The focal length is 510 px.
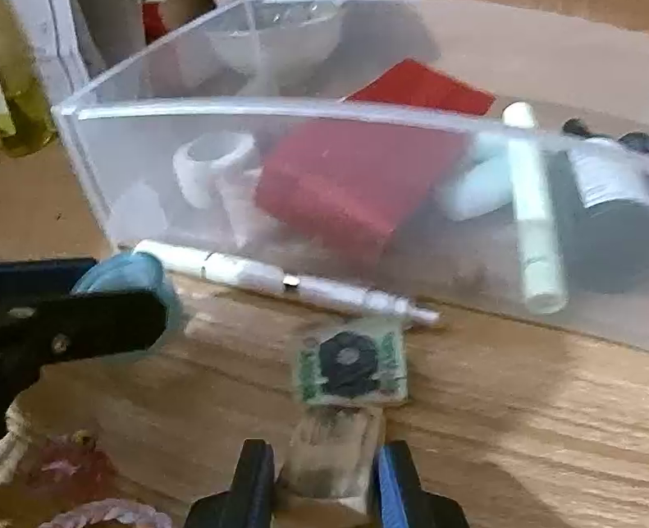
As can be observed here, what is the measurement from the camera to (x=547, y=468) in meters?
0.129

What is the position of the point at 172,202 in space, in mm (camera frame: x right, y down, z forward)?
(-60, -26, 195)

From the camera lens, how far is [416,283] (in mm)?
180

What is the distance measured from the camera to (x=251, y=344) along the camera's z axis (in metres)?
0.177

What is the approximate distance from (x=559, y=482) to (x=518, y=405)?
0.095 ft

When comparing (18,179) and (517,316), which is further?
(18,179)

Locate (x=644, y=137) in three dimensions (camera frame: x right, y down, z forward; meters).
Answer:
(0.158, -0.068, 0.211)

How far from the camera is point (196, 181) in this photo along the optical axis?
0.182 meters

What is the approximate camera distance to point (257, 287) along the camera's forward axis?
7.54 inches

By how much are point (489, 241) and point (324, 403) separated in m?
0.071

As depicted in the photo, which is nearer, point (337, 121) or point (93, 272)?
point (337, 121)

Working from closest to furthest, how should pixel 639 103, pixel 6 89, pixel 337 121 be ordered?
pixel 337 121, pixel 639 103, pixel 6 89

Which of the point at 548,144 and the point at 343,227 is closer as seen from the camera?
the point at 548,144

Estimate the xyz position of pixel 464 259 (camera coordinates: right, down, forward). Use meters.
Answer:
(0.046, -0.002, 0.163)

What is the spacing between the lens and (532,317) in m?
0.169

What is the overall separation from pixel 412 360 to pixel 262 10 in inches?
9.18

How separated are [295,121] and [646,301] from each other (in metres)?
0.126

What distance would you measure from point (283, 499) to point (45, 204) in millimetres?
252

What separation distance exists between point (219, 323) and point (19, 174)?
246 mm

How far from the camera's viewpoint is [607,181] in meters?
0.121

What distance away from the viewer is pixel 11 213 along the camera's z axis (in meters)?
0.279

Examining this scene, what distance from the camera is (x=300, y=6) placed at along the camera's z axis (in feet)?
0.902

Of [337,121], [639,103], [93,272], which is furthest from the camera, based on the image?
[639,103]
